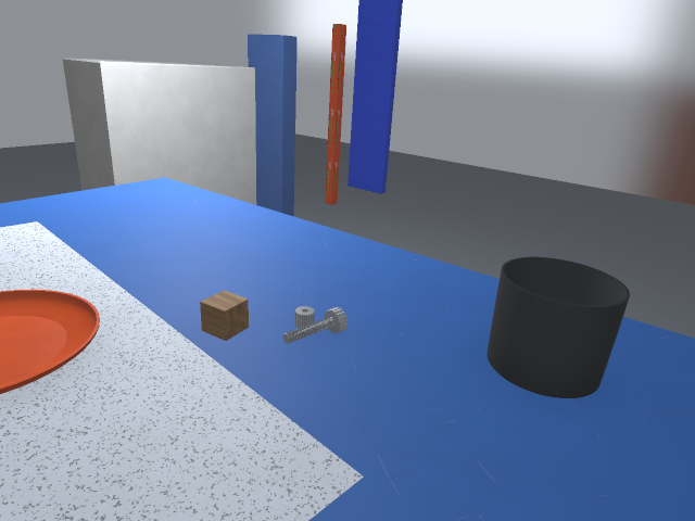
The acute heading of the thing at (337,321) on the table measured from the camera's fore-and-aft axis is 48°.
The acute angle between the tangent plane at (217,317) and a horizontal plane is 90°.
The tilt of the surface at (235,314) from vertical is 1°.
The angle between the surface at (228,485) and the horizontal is 0°.
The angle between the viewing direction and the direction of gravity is 68°.
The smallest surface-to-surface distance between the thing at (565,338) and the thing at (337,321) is 13.1cm.
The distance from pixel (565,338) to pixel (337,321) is 19.8cm.
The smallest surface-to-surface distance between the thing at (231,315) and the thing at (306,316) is 4.5cm.
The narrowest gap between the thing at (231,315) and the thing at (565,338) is 22.6cm.
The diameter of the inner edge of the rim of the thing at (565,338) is 9.7cm.
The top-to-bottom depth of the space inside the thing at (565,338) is 7.7cm.
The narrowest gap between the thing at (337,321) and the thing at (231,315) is 4.9cm.
